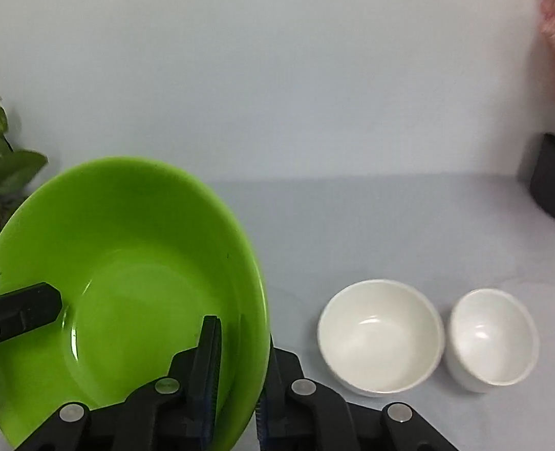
| farther item, the spot at pixel (196,95) vs the bowl at pixel (133,278) | The spot at pixel (196,95) |
| camera-to-spot at pixel (124,333) distance | 5.6 in |
| closest to lens, the spot at pixel (276,127) or the spot at pixel (452,322) | The spot at pixel (452,322) |
| which nearer the spot at pixel (317,195) vs the spot at pixel (54,374) | The spot at pixel (54,374) |
| depth reading for the spot at pixel (422,125) | 15.6 in |
| straight-line distance the spot at pixel (422,125) to the bowl at pixel (133,278) | 16.0 in |
